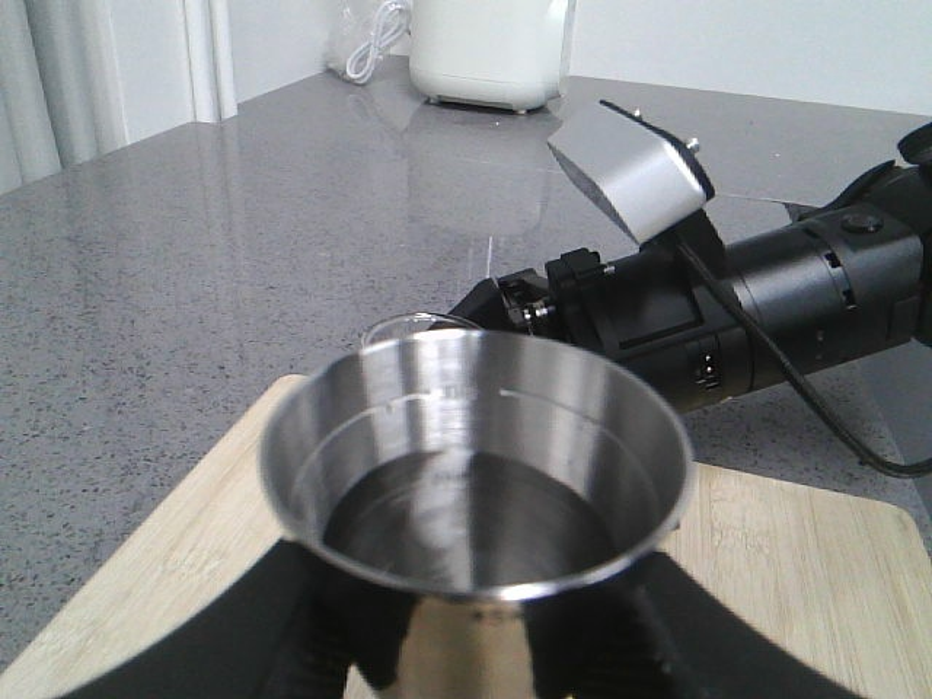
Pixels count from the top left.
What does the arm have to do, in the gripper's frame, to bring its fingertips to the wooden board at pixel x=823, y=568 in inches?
5.2 to the right / 4.1 down / 4.5 forward
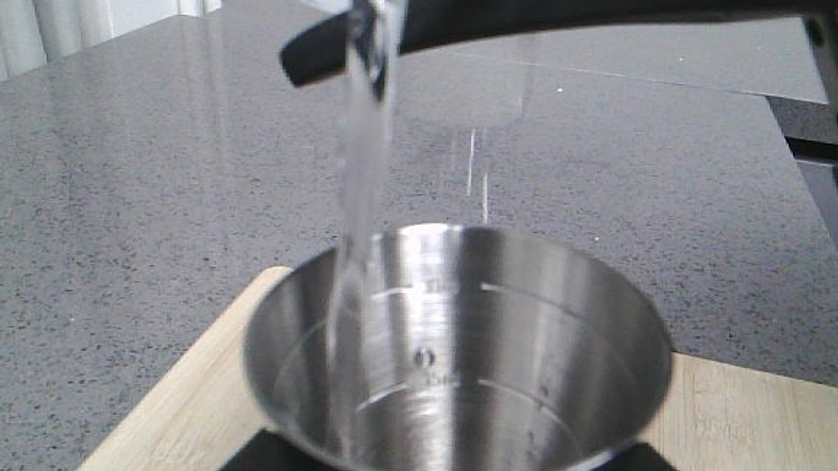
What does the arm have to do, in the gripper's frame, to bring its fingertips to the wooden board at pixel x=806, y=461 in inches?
5.2 to the right / 4.1 down / 4.5 forward
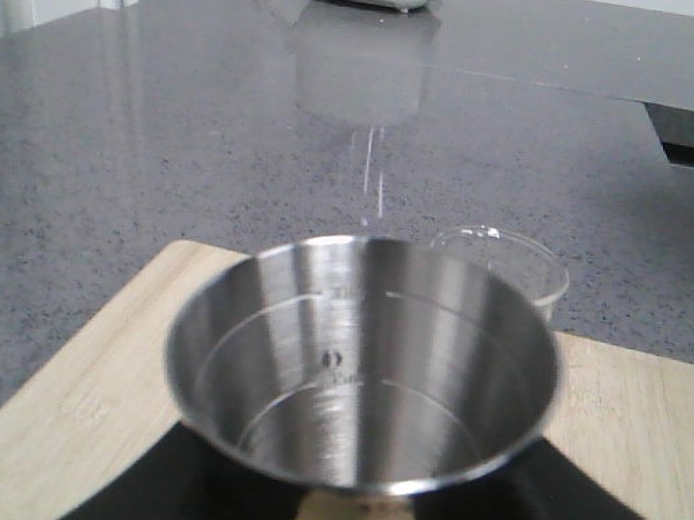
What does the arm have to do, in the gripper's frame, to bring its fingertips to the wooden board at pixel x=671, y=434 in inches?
4.9 to the right / 3.9 down / 4.5 forward
